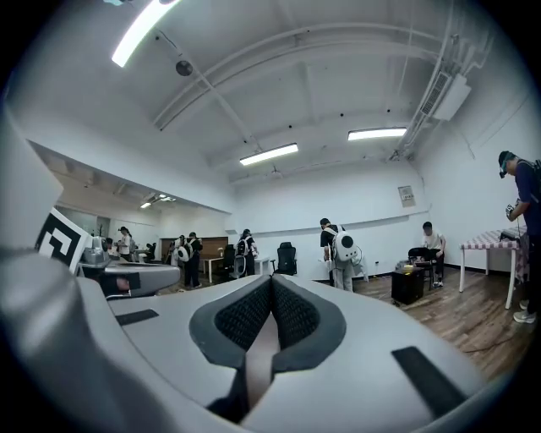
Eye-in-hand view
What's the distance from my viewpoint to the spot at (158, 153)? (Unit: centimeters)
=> 205 cm
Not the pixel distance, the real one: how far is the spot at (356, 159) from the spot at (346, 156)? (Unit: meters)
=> 0.31 m
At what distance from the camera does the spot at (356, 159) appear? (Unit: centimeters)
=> 312 cm
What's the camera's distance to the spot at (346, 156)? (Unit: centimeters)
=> 320 cm
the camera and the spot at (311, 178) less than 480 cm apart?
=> yes
